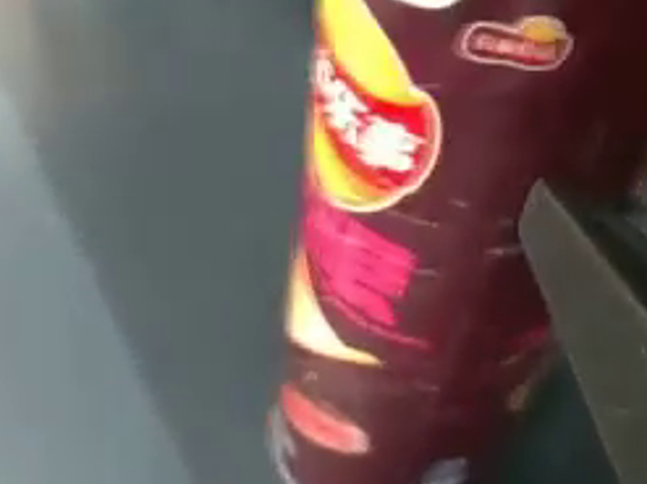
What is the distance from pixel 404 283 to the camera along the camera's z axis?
0.594 feet

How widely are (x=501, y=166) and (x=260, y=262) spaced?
19.4 cm

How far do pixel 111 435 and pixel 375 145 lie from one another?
0.169 metres

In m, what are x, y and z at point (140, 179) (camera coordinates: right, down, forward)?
(-0.078, -0.027, 0.357)

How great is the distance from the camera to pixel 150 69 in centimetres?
40.3

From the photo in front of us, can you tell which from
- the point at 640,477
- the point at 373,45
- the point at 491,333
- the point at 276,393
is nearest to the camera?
the point at 640,477

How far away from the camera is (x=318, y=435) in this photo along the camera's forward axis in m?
0.247

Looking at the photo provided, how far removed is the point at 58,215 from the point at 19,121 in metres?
0.062

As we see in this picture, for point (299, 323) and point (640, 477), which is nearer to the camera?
point (640, 477)

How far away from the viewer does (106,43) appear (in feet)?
1.354

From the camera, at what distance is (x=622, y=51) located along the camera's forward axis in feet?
0.444

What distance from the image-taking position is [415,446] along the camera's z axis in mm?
231

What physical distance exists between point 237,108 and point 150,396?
15.2 centimetres

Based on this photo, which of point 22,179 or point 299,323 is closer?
point 299,323

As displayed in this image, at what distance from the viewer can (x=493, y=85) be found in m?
0.140

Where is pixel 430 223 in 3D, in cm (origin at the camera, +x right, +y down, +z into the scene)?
(1.9, -0.3, 16.6)

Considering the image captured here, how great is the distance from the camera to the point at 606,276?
0.110 meters
